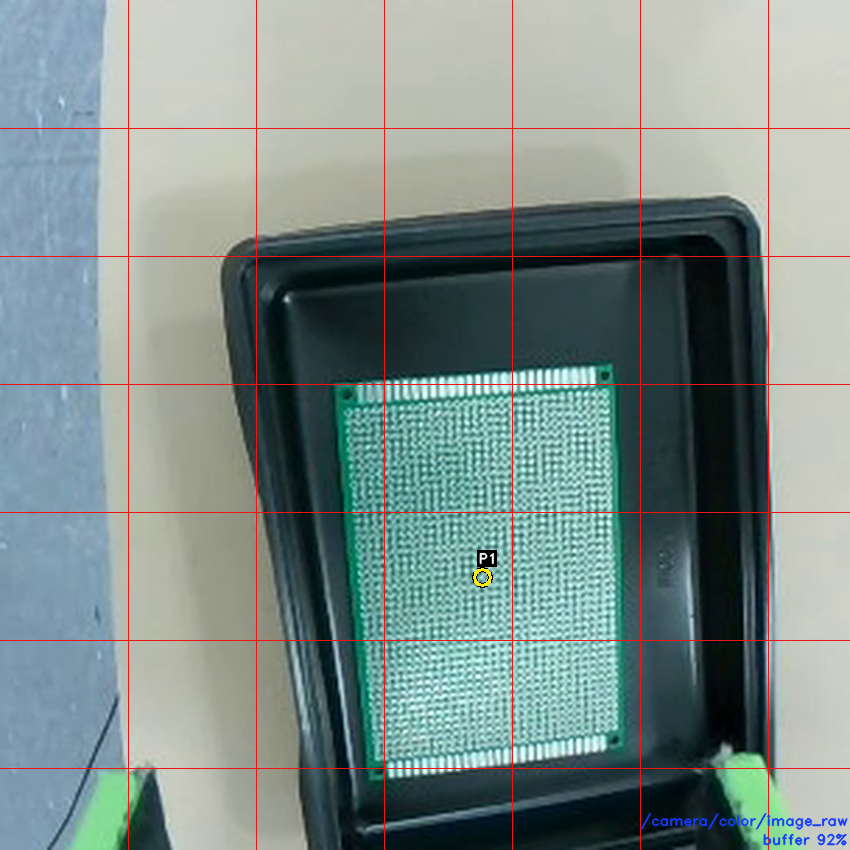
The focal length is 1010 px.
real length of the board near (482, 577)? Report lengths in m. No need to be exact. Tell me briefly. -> The longest side of the board near (482, 577) is approximately 0.12 meters.
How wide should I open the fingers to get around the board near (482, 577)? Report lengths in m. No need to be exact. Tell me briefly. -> A gripper closing on the board near (482, 577) needs an opening of about 0.08 meters.
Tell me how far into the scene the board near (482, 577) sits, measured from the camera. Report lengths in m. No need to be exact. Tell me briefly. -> The z-distance from the camera to the board near (482, 577) is 0.29 meters.
